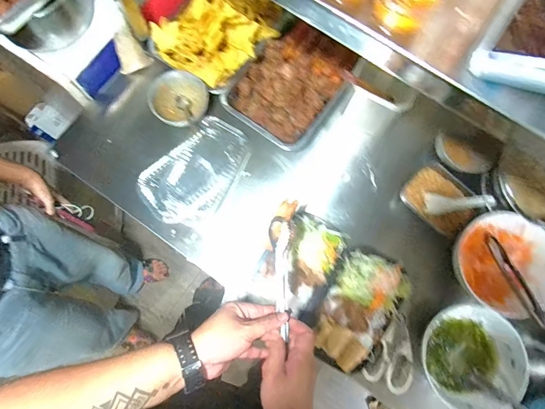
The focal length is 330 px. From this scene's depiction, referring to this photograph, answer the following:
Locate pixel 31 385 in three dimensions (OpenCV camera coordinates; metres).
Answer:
(-0.248, 0.186, 0.320)

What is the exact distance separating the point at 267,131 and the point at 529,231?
527mm

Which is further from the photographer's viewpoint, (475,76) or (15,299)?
(15,299)

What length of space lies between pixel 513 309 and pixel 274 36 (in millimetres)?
703

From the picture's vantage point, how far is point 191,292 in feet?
4.591

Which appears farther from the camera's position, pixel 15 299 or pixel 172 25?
pixel 172 25

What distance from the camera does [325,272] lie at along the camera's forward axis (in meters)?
0.604

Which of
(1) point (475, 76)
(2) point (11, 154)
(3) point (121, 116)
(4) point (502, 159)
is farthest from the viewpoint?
(2) point (11, 154)

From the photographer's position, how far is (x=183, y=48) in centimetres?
68.7

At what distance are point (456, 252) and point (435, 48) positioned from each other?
1.147 feet

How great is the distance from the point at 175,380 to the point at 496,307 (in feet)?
1.896

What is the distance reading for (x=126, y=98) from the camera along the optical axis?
30.04 inches

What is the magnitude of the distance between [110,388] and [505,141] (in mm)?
725

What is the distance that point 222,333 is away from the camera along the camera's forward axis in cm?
41.3

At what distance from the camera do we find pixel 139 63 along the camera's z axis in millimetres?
719

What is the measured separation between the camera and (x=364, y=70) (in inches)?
24.75

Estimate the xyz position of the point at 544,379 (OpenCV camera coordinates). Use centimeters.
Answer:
(51.4, 33.1, 61.9)

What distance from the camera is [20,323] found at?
598 millimetres

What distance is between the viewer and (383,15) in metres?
0.331

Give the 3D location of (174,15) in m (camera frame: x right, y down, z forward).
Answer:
(-0.214, -0.409, 0.718)

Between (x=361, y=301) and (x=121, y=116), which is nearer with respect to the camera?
(x=361, y=301)

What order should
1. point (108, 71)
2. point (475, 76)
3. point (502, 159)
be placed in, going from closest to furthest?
point (475, 76)
point (502, 159)
point (108, 71)

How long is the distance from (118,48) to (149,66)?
0.072m
